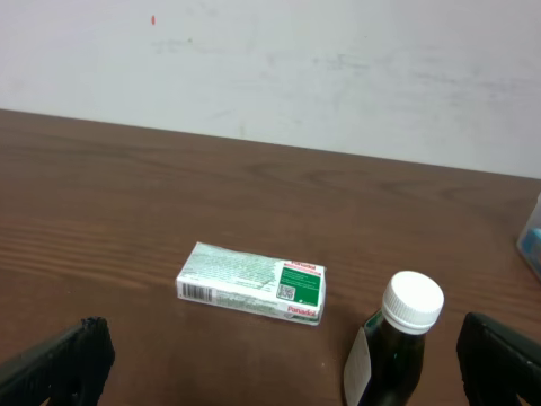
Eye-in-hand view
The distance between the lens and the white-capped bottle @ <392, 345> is 0.20 m.
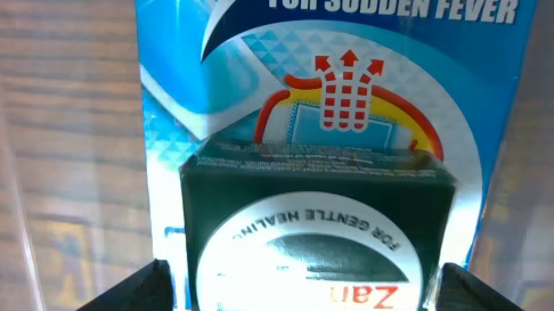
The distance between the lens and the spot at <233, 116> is 0.10 m.
